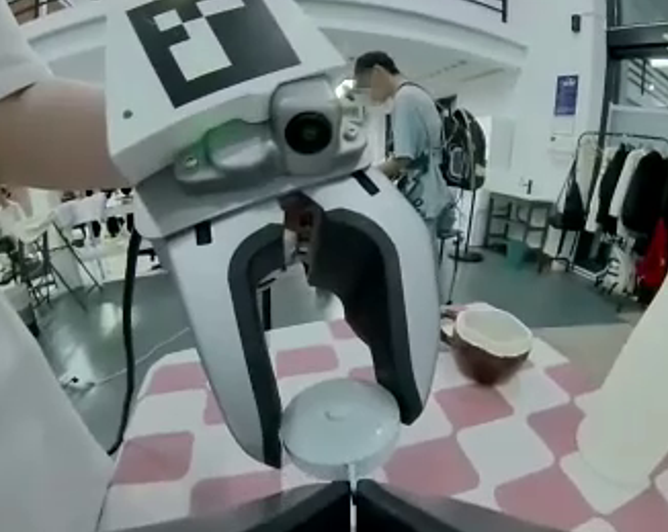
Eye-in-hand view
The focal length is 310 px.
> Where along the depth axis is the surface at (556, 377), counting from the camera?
Its depth is about 33.5 cm.
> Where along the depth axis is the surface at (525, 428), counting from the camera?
Its depth is about 26.2 cm.
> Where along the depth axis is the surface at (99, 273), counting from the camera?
Its depth is about 297.7 cm.
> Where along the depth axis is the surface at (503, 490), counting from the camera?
Its depth is about 19.9 cm.
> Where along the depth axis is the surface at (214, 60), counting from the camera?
Its depth is about 10.6 cm.
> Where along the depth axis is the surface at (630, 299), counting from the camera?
Its depth is about 204.5 cm.
